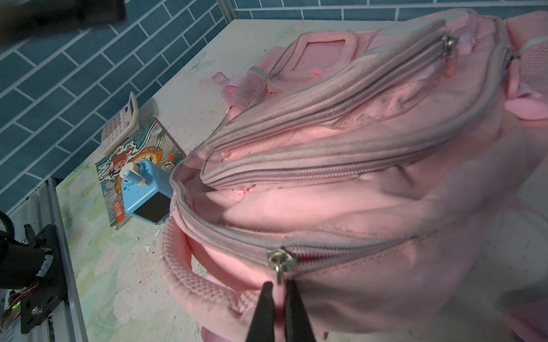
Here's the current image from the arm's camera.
(1) Q: distance between the spot at pixel (464, 106) and the spot at pixel (86, 328)?
Options: 0.506m | 2.286m | 0.837m | 1.383m
Solution: 0.506m
(2) how much further back is the spot at pixel (464, 106) compared to the spot at pixel (239, 293)
Options: 0.025m | 0.013m | 0.007m | 0.048m
Solution: 0.048m
(3) How much distance lies between the spot at pixel (76, 71) and the spot at pixel (76, 331), point to point?
Options: 0.370m | 0.243m | 0.565m | 0.159m
Solution: 0.565m
(4) How far off is the spot at pixel (76, 331) from whoever took this picture?
Options: 0.283m | 0.554m
Solution: 0.283m
